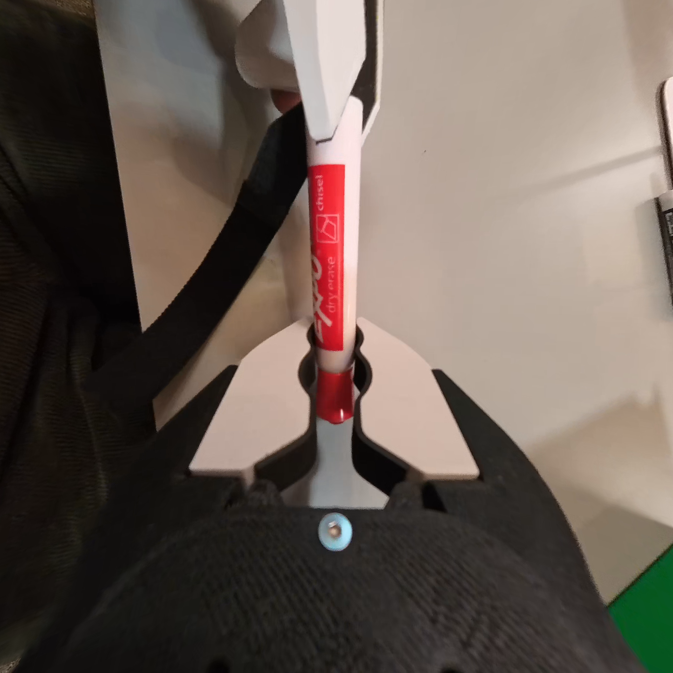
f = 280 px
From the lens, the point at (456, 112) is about 8 in away.
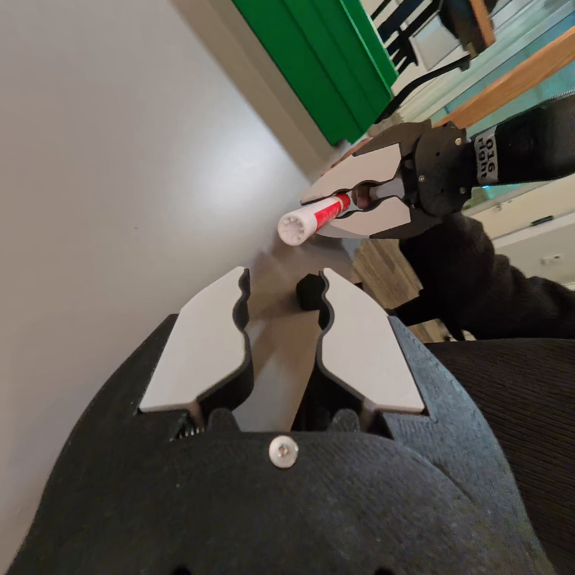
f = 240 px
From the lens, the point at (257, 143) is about 10 in away.
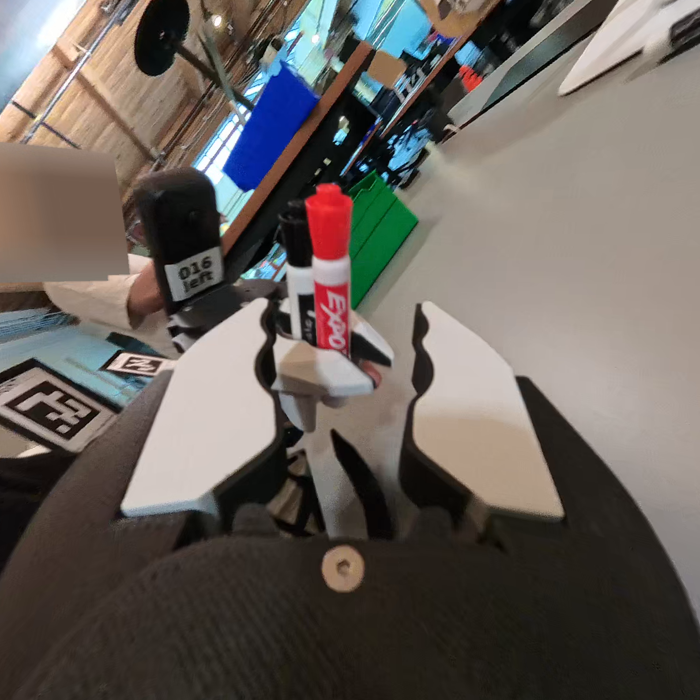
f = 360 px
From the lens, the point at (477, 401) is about 3 in away.
